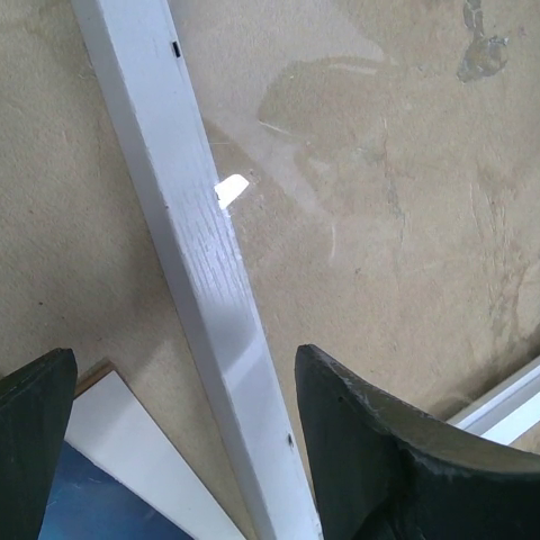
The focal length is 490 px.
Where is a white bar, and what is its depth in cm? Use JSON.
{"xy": [200, 249], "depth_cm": 15.3}
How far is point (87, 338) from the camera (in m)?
0.168
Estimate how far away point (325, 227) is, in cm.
20.3
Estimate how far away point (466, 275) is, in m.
0.247
